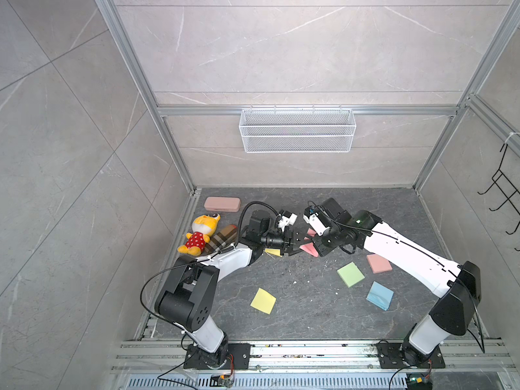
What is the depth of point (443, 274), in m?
0.449
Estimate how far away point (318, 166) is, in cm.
118.0
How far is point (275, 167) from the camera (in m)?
1.179
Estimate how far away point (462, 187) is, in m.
0.977
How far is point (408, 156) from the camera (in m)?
1.131
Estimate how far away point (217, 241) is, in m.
0.989
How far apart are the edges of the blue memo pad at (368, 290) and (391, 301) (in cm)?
8.5
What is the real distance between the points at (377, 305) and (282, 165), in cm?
73.3
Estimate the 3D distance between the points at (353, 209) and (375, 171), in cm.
23.5
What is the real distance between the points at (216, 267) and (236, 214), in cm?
63.0
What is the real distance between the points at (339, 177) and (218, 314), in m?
0.833
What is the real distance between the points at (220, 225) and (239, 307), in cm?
38.6
